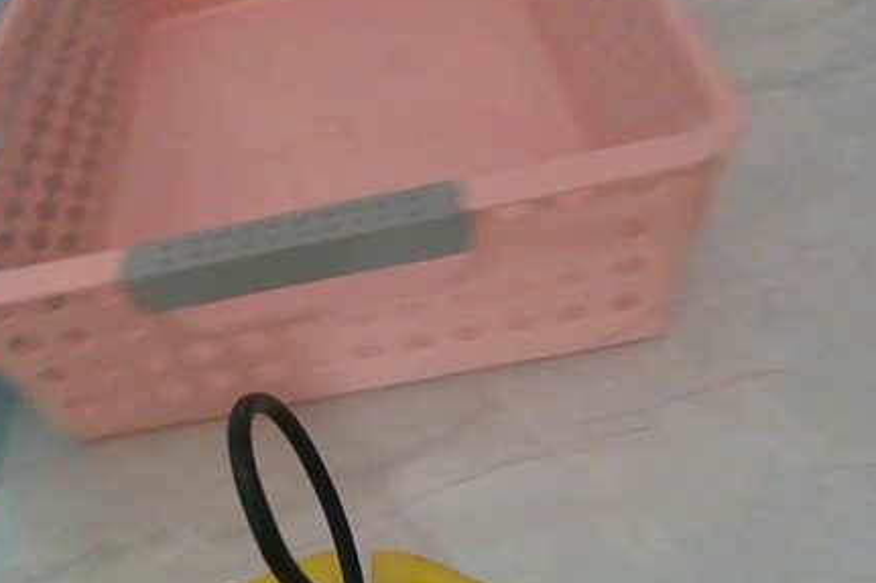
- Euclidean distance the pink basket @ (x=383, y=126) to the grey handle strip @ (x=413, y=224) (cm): 16.3
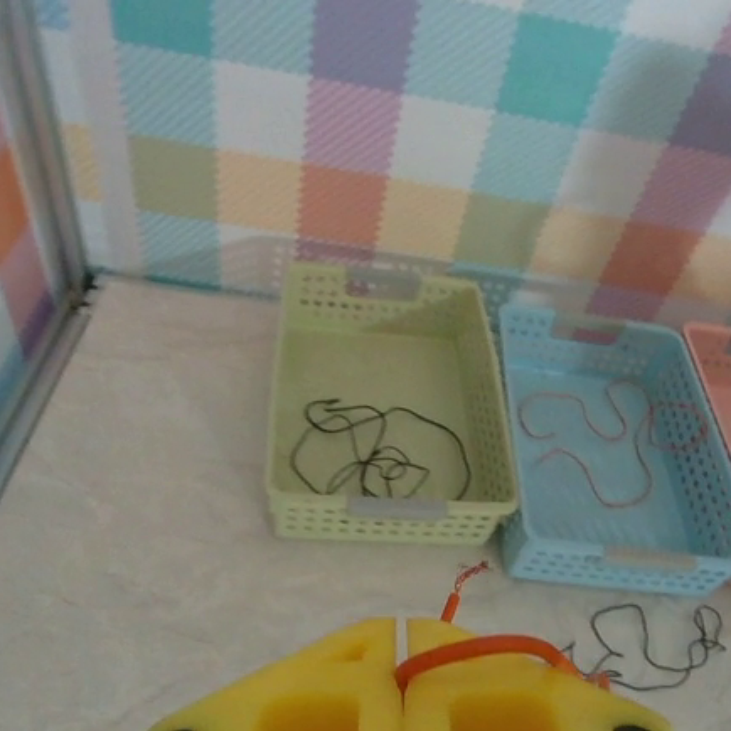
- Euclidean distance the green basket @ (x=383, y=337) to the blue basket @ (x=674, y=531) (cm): 36.8
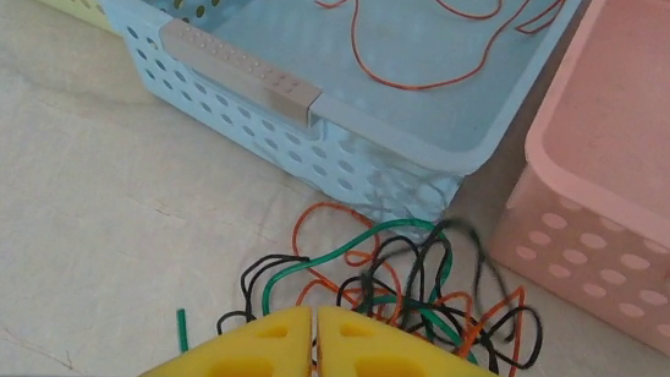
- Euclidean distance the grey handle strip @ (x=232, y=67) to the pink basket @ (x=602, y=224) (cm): 14.8
